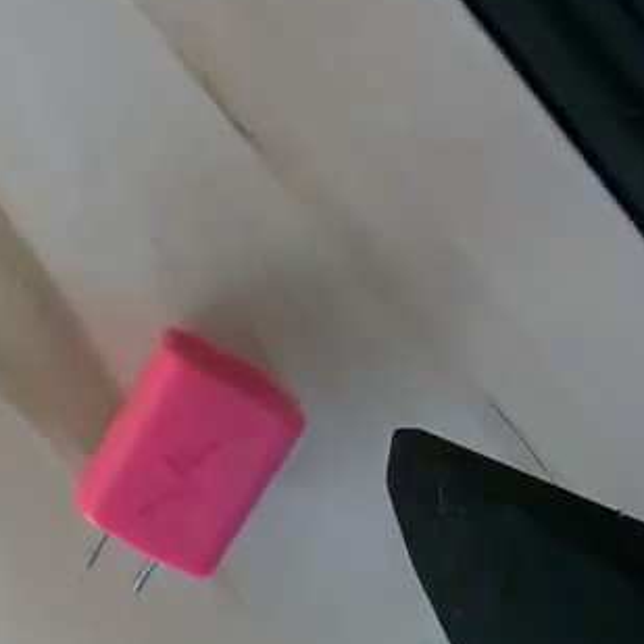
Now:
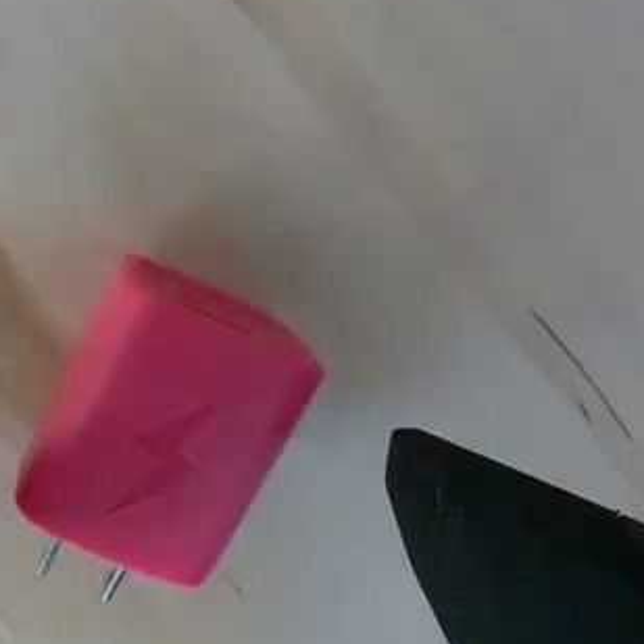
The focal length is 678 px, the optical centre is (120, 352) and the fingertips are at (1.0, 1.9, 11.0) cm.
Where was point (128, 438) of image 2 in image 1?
[160, 460]
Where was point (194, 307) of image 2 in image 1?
[212, 369]
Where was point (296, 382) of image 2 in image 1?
[285, 429]
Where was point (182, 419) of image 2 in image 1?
[198, 451]
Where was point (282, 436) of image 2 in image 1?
[273, 468]
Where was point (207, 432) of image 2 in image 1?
[216, 460]
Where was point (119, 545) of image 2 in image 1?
[149, 536]
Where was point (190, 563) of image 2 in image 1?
[201, 557]
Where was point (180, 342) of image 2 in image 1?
[200, 394]
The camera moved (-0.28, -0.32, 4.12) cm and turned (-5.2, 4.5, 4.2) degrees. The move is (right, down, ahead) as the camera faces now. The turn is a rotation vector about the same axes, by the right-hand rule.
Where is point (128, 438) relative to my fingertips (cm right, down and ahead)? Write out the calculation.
Same point in image 1: (160, 460)
Lens distortion: small
Corrected for the turn = (160, 460) rotated by (5.2, -4.5, -4.2) degrees = (112, 396)
Shift in y = 396 - 438 = -42 px
Pixels from centre = 396 - 352 = 44 px
Depth = (focal length · move down - pixels from centre · move ahead) / shift = (678 · (-0.32) - 44 · 4.12) / (-42) = (-216.96 - 181.28) / (-42) = -398.24 / (-42) = 9.5 cm
Right of the camera = (x - centre x) · depth / focal length = (128 - 120) · 9.5 / 678 = 0.1 cm
Down from the camera = (y - centre y) · depth / focal length = (438 - 352) · 9.5 / 678 = 1.2 cm
From the fingertips = (right, down, depth) - fingertips = (0.1, 1.2, 9.5) - (1.0, 1.9, 11.0) = (-0.9, -0.7, -1.5) cm
Between the fingers? maybe
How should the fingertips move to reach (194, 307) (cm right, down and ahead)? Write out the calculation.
Same point in image 1: (212, 369)
Lens distortion: small
Corrected for the turn = (212, 369) rotated by (5.2, -4.5, -4.2) degrees = (157, 303)
Shift in x = 157 - 194 = -37 px
Pixels from centre = 157 - 120 = 37 px
Depth = (focal length · move right - pixels from centre · move ahead) / shift = (678 · (-0.28) - 37 · 4.12) / (-37) = (-189.84 - 152.44) / (-37) = -342.28 / (-37) = 9.3 cm
Right of the camera = (x - centre x) · depth / focal length = (194 - 120) · 9.3 / 678 = 1.0 cm
Down from the camera = (y - centre y) · depth / focal length = (307 - 352) · 9.3 / 678 = -0.6 cm
From the fingertips = (right, down, depth) - fingertips = (1.0, -0.6, 9.3) - (1.0, 1.9, 11.0) = (0.0, -2.5, -1.7) cm
Between the fingers? no
